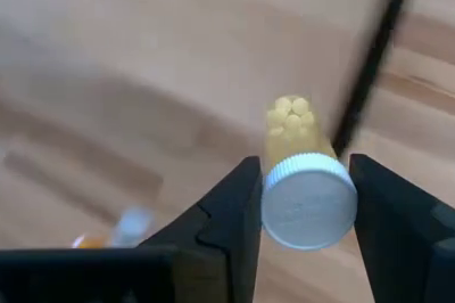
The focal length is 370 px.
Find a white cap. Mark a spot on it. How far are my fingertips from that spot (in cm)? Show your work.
Where the fingertips would meet: at (310, 170), depth ≈ 10.9 cm
White cap: at (309, 193), depth ≈ 9.3 cm
Ahead = object depth - fingertip depth = 9.3 - 10.9 = -1.6 cm
Right of the fingertips ≈ -0.2 cm
Down from the fingertips ≈ 0.3 cm
Distance = sqrt(ahead^2 + right^2 + down^2) = sqrt((-1.6)^2 + (-0.2)^2 + 0.3^2) = 1.6 cm
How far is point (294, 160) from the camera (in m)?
0.10
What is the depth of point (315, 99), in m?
0.38
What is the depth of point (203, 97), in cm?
41.0
